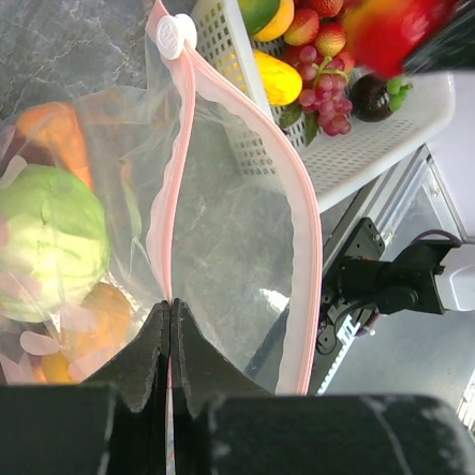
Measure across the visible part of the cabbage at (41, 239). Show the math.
True size: about 9.6 cm
Edges: (41, 165), (41, 321)
Size in the image = 321 - 165 = 156 px
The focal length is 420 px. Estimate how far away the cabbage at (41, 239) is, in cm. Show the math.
Depth = focal length * true size / size in the image = 420 * 9.6 / 156 = 25.8 cm
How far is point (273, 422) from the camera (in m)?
0.032
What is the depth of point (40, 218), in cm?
24.2
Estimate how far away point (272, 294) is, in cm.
53.3
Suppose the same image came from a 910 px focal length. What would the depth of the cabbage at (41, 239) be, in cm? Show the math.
Depth = focal length * true size / size in the image = 910 * 9.6 / 156 = 56.0 cm
